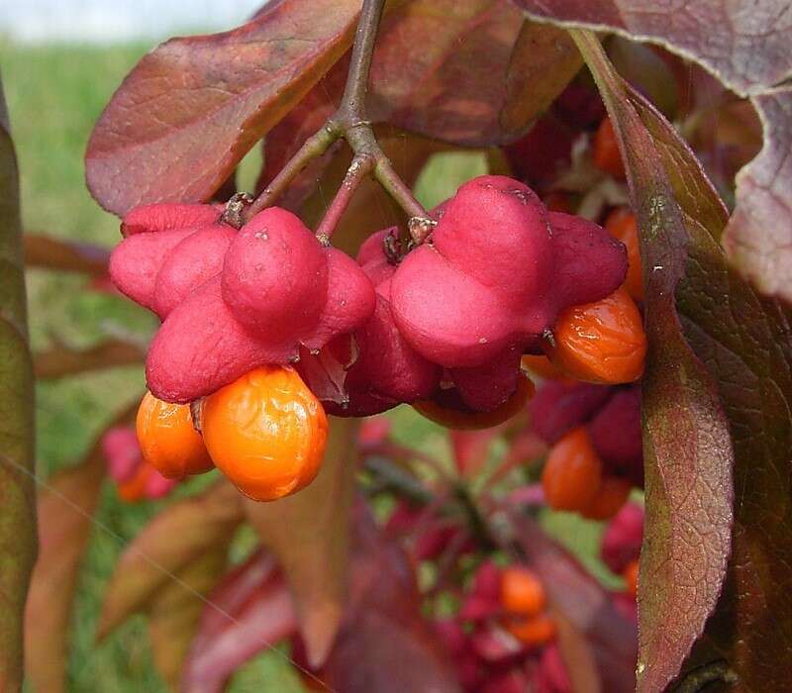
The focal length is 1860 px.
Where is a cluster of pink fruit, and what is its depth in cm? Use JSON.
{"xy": [367, 299], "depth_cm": 9.7}
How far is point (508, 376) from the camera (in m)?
0.102
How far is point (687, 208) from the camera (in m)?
0.100
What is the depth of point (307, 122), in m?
0.121
